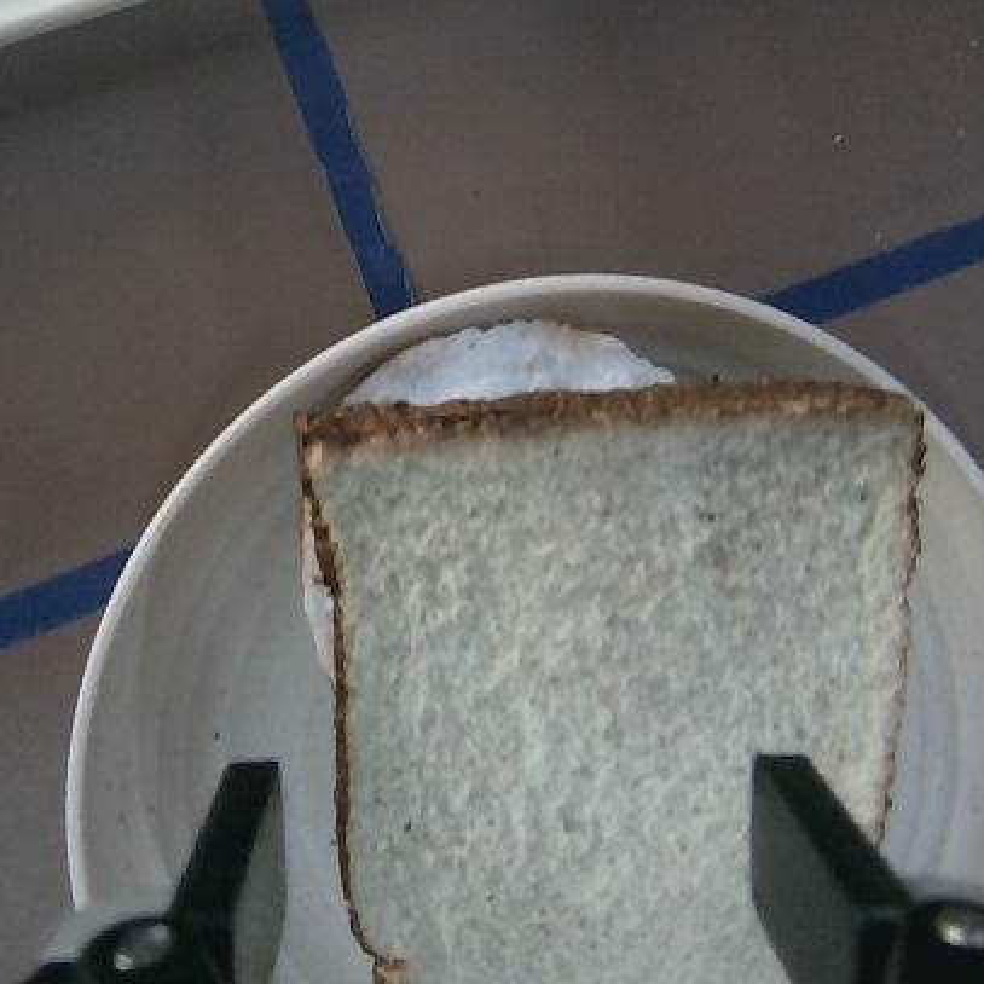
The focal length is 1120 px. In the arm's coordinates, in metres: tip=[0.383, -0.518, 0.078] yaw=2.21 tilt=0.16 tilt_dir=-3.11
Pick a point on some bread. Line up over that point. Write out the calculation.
Bread: pixel (620, 649)
Spot straight below the gripper: (481, 743)
Offset right in the image ≈ 0.024 m
Offset up in the image ≈ 0.016 m
Image right, in the arm's axes = (cos(yaw), sin(yaw)) = (cos(2.21), sin(2.21)) = (-0.597, 0.803)
Image up, in the arm's axes = (-sin(yaw), cos(yaw)) = (-0.803, -0.597)
Move = offset right × image right + offset up × image up = 0.024 × (-0.597, 0.803) + 0.016 × (-0.803, -0.597) = (-0.027, 0.010) m
Target = tip + move = (0.383, -0.518) + (-0.027, 0.010) = (0.356, -0.508) m
Distance to move = √((-0.027)² + 0.010²) = 0.029 m
Lined up before moving (within 0.02 m)? 0.029 ≥ 0.02, so no
